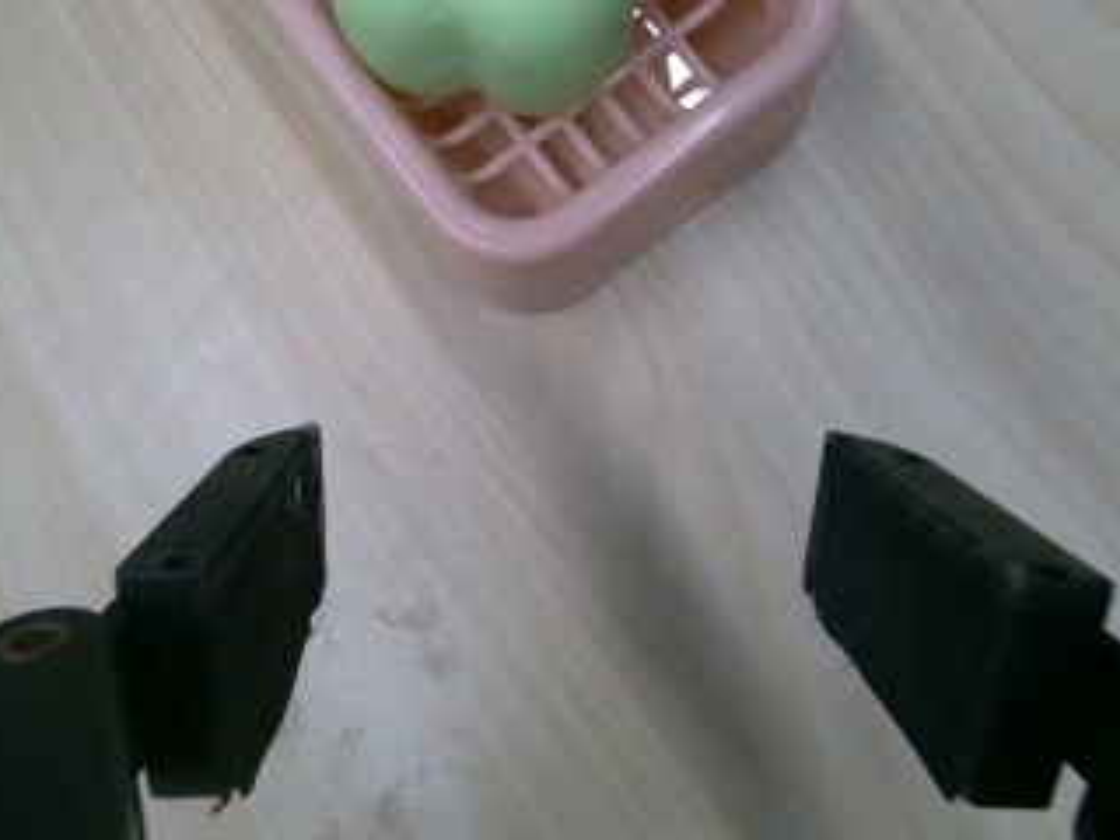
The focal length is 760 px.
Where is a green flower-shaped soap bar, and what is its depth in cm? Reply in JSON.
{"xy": [533, 50], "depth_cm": 11.9}
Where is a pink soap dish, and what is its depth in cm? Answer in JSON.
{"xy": [645, 173], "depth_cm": 12.8}
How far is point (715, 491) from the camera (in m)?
0.15
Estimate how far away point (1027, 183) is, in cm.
14.9
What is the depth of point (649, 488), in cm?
15.5
